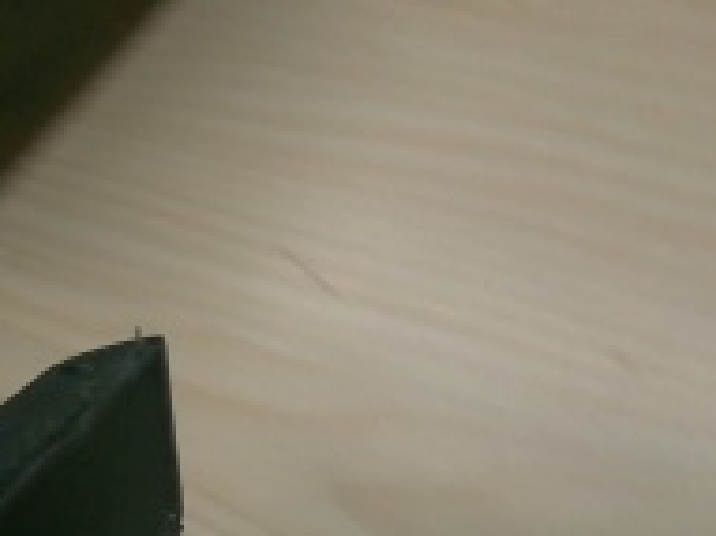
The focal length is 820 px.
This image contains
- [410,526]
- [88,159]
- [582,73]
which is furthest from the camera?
[88,159]

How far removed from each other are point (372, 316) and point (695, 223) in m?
0.092

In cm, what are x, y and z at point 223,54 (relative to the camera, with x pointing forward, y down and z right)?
(30.1, -7.5, -4.6)

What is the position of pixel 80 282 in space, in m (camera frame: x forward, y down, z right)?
(0.249, 0.005, -0.079)

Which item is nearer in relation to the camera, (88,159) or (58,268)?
(58,268)

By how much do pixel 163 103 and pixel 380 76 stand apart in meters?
0.075

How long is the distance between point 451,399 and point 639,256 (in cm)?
6.5

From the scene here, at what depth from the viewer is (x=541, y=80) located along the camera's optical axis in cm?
26.1

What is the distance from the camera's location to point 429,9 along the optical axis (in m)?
0.294

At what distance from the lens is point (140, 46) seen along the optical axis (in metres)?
0.312

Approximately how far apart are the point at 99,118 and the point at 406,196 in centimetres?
11.5

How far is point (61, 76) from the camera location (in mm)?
309

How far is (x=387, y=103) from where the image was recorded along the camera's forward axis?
10.59 inches

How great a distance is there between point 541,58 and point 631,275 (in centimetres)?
9.2

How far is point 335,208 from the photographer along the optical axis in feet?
0.810

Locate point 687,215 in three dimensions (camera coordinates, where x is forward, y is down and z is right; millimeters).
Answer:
(218, -15, 92)

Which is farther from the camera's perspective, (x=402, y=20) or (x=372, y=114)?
(x=402, y=20)

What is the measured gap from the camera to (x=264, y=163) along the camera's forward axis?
264 millimetres

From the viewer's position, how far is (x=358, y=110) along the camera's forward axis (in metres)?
0.270

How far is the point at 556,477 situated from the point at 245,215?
0.123 meters

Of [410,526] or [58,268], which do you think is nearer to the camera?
[410,526]

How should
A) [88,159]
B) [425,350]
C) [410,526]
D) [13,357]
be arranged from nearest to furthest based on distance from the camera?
[410,526], [425,350], [13,357], [88,159]

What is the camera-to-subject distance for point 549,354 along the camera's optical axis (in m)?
0.202
